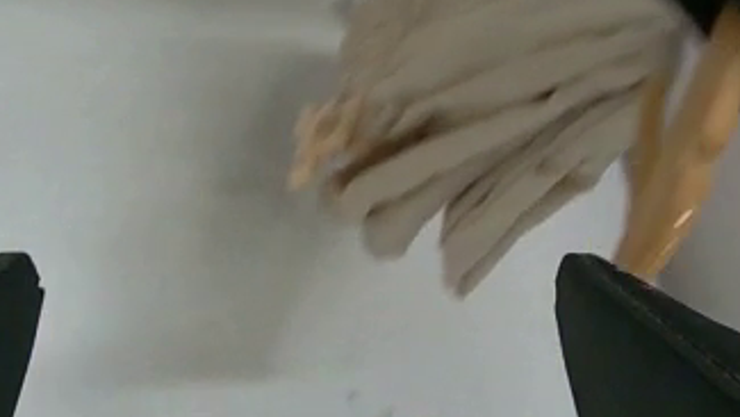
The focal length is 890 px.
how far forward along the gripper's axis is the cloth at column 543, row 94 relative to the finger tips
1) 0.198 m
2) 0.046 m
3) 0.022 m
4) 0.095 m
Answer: 1)
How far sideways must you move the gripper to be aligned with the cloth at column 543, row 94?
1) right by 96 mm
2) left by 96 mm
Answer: 1)
